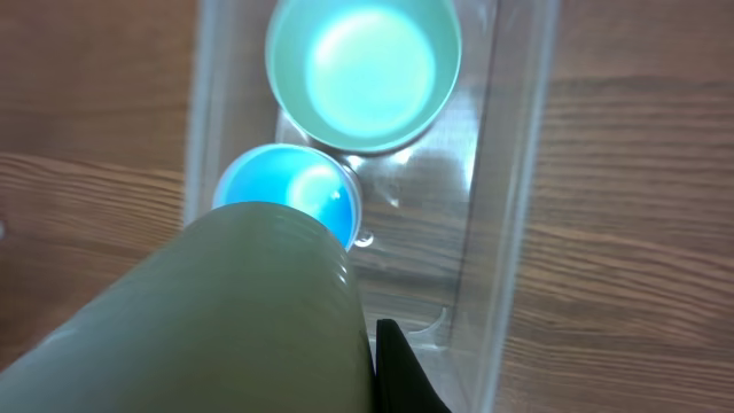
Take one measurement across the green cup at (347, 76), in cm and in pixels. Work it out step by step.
Actual size: about 11.8 cm
Opposite edges: (268, 76), (457, 76)
Size in pixels = 457 - 268 = 189 px
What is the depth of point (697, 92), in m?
0.26
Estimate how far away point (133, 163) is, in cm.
32.5
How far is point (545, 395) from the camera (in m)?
0.29
